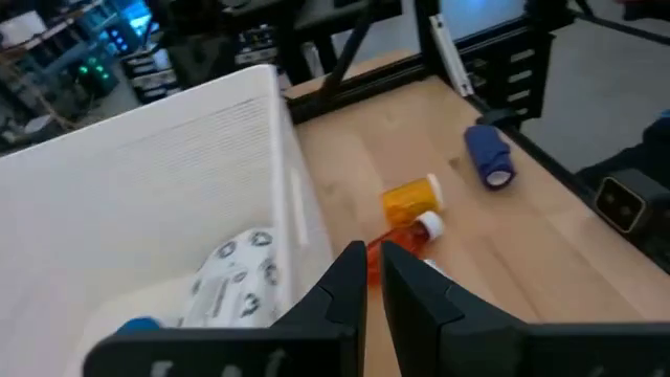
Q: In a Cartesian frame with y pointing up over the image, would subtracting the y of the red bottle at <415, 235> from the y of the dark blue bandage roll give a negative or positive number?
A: positive
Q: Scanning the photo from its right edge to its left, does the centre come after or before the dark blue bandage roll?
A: after
